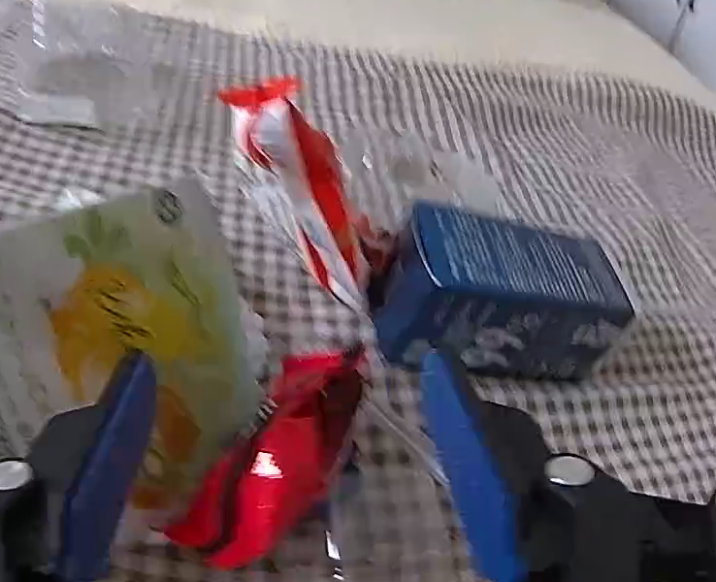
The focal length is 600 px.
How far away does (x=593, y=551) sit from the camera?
6.6 cm

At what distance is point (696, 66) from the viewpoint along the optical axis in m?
1.473

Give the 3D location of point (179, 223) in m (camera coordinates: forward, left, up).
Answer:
(0.242, 0.074, 0.028)

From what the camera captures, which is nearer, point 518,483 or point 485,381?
point 518,483

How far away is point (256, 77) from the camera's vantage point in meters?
0.498

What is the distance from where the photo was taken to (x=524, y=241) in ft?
0.995

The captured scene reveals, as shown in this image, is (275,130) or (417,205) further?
(417,205)

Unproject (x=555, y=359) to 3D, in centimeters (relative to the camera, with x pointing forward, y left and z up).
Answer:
(30.8, -10.6, -3.9)

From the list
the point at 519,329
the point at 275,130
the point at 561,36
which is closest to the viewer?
the point at 275,130

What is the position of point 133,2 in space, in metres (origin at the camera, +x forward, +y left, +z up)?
(0.567, 0.244, 0.314)

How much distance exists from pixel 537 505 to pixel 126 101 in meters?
0.431

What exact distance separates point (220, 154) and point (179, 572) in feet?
0.951

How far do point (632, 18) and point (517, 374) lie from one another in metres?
1.928

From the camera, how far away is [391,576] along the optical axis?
221mm

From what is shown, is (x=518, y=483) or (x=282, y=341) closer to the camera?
(x=518, y=483)

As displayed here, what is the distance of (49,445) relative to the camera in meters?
0.081

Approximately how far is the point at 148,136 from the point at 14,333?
0.259 m

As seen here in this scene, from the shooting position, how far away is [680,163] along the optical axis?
0.617 metres

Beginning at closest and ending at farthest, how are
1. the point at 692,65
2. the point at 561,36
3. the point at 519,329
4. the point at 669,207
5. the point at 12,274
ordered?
the point at 12,274 → the point at 519,329 → the point at 669,207 → the point at 561,36 → the point at 692,65

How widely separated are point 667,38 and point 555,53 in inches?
44.64

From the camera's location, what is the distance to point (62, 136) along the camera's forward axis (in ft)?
1.178

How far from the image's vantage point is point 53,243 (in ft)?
0.616

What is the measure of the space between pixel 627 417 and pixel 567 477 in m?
0.275
